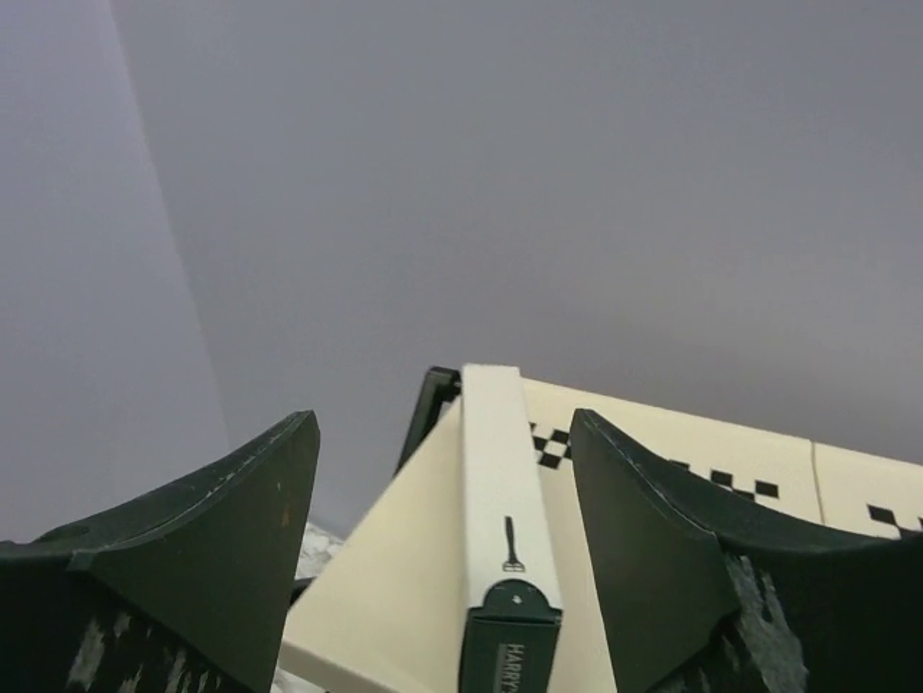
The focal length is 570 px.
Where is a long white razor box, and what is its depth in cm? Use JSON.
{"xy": [514, 607], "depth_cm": 19.1}
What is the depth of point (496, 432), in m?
0.275
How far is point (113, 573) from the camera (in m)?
0.062
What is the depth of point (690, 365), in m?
0.472
